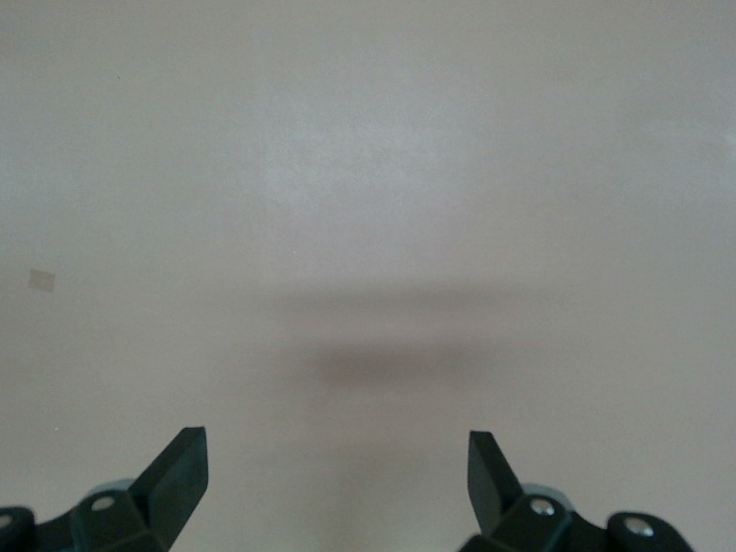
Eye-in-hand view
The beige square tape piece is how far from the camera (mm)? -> 540mm
